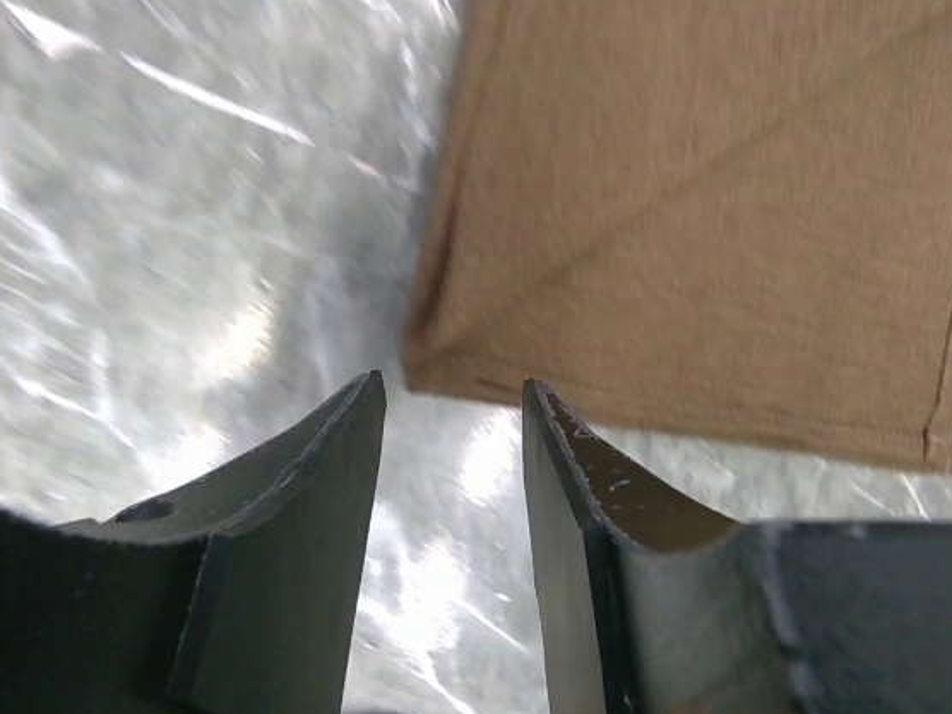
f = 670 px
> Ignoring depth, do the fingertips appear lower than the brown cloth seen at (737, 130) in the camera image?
Yes.
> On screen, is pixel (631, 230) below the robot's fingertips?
No.
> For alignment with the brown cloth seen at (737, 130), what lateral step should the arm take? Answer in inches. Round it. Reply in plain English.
4 inches to the right, roughly.
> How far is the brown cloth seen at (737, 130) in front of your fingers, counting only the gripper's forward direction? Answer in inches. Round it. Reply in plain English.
The brown cloth seen at (737, 130): 5 inches.
